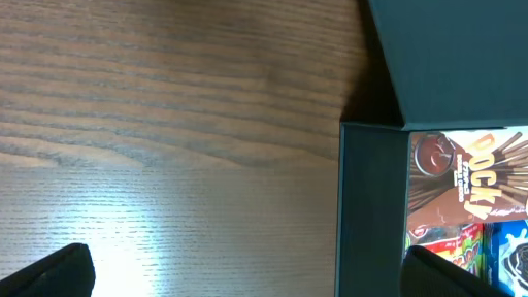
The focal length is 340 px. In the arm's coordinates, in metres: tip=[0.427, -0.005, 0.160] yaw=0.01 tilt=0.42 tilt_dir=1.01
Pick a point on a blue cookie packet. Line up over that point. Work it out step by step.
Blue cookie packet: at (513, 237)
Going straight down, the gripper lands at: (191, 165)
Gap right in the picture: about 0.268 m
Gap up in the picture: about -0.066 m
Picture right, in the arm's axes = (cos(yaw), sin(yaw)) = (cos(0.01), sin(0.01)) = (1.000, 0.010)
Picture up, in the arm's axes = (-sin(yaw), cos(yaw)) = (-0.010, 1.000)
Move = gap right * picture right + gap up * picture up = 0.268 * (1.000, 0.010) + (-0.066) * (-0.010, 1.000) = (0.269, -0.063) m
New position = tip + move = (0.427, -0.005) + (0.269, -0.063) = (0.696, -0.068) m
Distance to move = sqrt(0.269^2 + (-0.063)^2) = 0.276 m
Already lined up (within 0.02 m)? 0.276 >= 0.02, so no
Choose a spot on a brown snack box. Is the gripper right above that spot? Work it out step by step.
Brown snack box: at (481, 169)
Going straight down, the gripper lands at: (191, 165)
Gap right in the picture: about 0.208 m
Gap up in the picture: about -0.001 m
Picture right, in the arm's axes = (cos(yaw), sin(yaw)) = (cos(0.01), sin(0.01)) = (1.000, 0.010)
Picture up, in the arm's axes = (-sin(yaw), cos(yaw)) = (-0.010, 1.000)
Move = gap right * picture right + gap up * picture up = 0.208 * (1.000, 0.010) + (-0.001) * (-0.010, 1.000) = (0.208, 0.001) m
New position = tip + move = (0.427, -0.005) + (0.208, 0.001) = (0.635, -0.004) m
Distance to move = sqrt(0.208^2 + 0.001^2) = 0.208 m
Lined up (within 0.02 m)? 0.208 >= 0.02, so no
